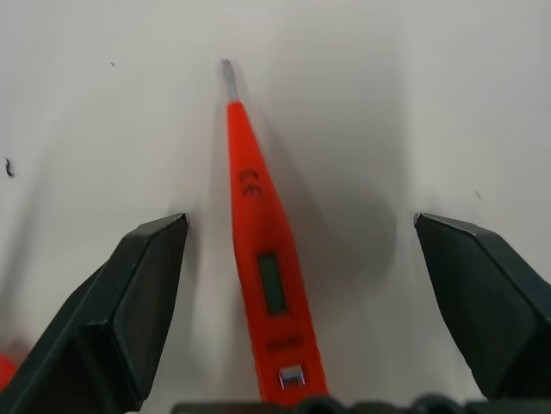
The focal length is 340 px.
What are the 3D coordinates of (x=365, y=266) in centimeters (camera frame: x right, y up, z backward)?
(2.7, -1.8, -10.1)

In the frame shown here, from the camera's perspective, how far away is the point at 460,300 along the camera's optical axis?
78 mm

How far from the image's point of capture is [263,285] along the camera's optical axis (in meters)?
0.09

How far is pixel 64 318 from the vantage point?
0.06 m

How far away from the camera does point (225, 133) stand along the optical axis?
0.11m

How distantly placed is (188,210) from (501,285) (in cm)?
8.1

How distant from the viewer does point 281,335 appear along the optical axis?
0.284 feet

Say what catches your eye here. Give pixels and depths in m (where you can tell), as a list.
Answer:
- tabletop (448, 103)
- orange tester (263, 276): 0.090 m

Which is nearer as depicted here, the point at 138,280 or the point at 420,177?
the point at 138,280

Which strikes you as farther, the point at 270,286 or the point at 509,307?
the point at 270,286

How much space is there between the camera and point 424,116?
0.12 m

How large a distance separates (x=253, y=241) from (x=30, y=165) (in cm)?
7.7

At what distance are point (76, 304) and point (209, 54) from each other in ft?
0.29

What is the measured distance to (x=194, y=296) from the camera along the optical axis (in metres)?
0.10

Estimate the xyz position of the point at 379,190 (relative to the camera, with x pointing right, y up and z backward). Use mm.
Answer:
(33, 5, -108)

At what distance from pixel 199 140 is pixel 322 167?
0.04 meters

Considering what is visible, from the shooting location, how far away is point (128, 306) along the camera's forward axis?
2.45 inches

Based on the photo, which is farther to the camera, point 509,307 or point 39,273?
point 39,273
